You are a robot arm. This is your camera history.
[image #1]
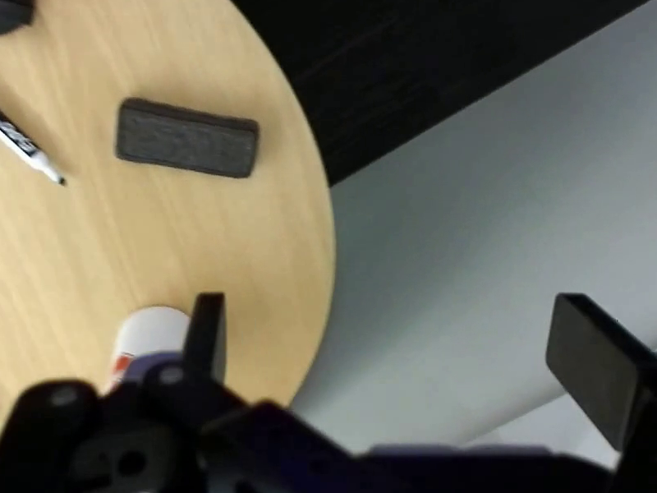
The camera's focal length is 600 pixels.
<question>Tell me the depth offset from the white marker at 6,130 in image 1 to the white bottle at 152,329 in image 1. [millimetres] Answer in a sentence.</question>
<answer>The white bottle at 152,329 in image 1 is more remote from the camera than the white marker at 6,130 in image 1 by 88 mm.</answer>
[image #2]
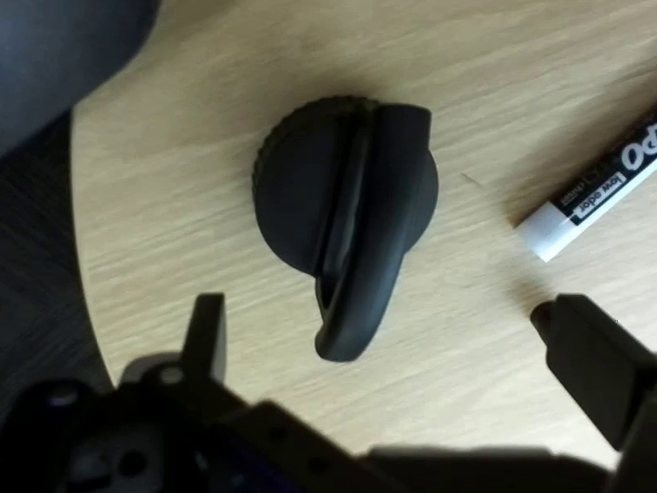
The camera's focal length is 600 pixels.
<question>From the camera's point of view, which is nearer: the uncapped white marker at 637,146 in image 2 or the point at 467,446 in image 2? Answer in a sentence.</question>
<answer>Of the two, the uncapped white marker at 637,146 in image 2 and the point at 467,446 in image 2, the one nearest the camera is the uncapped white marker at 637,146 in image 2.</answer>
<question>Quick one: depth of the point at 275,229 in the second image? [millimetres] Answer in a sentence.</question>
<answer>The depth of the point at 275,229 in the second image is 222 mm.</answer>
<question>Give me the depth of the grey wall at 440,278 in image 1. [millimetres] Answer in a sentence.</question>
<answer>From the lens, the grey wall at 440,278 in image 1 is about 923 mm away.</answer>
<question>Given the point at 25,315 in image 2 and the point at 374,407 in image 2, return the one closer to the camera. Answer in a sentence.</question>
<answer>For the point at 25,315 in image 2 versus the point at 374,407 in image 2, closer to the camera is the point at 374,407 in image 2.</answer>
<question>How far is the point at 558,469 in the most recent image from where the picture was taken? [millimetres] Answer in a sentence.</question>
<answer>The camera depth at the point at 558,469 in the most recent image is 97 mm.</answer>
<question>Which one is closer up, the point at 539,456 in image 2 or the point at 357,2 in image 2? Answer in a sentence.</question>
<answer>Out of the point at 539,456 in image 2 and the point at 357,2 in image 2, closest to the camera is the point at 539,456 in image 2.</answer>
